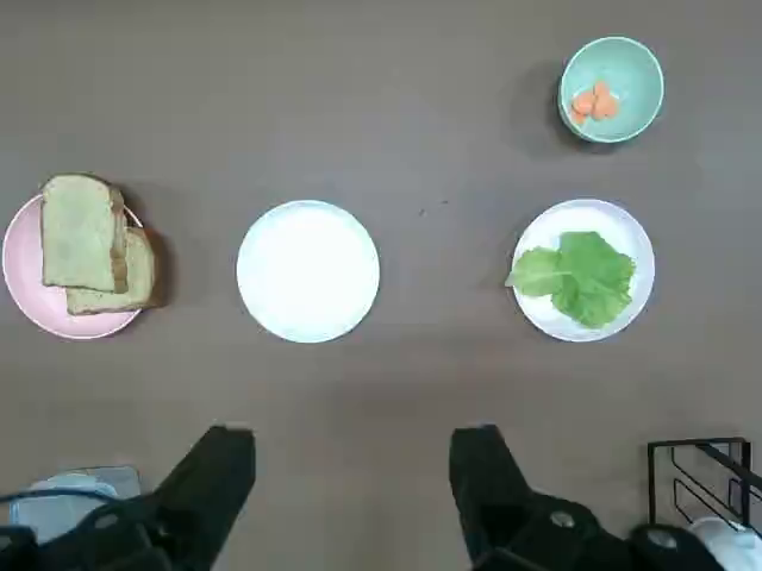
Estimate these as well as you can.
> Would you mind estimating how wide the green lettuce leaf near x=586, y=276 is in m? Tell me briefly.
About 0.143 metres, judging by the image.
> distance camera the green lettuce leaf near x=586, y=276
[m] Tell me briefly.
Approximately 0.598 metres.
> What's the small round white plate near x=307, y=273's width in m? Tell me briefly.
Just about 0.184 metres.
